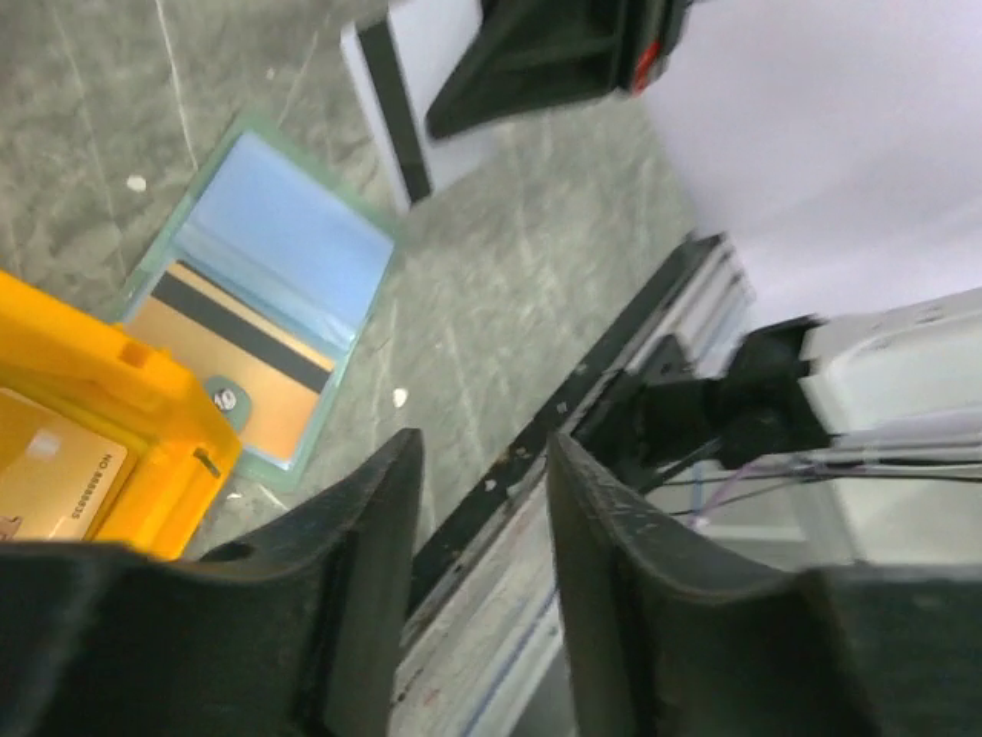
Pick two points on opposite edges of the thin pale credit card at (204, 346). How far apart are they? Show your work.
Real span: about 8.6 cm
Edge pixels: (141, 305), (311, 417)
Span in pixels = sqrt((311 - 141)^2 + (417 - 305)^2) = 204 px
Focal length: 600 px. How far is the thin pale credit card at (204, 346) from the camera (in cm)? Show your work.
Distance = focal length * real span / span in pixels = 600 * 8.6 / 204 = 25.3 cm
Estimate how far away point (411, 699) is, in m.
0.31
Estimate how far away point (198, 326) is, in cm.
25.7
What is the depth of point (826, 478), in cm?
69.8
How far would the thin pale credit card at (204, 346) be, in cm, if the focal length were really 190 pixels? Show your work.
Distance = focal length * real span / span in pixels = 190 * 8.6 / 204 = 8.0 cm
